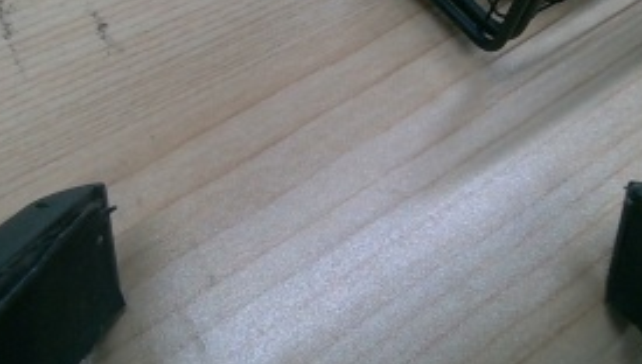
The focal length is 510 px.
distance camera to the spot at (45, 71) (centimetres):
12
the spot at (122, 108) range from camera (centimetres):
12
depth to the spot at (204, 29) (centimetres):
13
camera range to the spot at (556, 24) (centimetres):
13
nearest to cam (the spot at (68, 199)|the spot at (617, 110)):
spot at (68, 199)
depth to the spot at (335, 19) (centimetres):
13
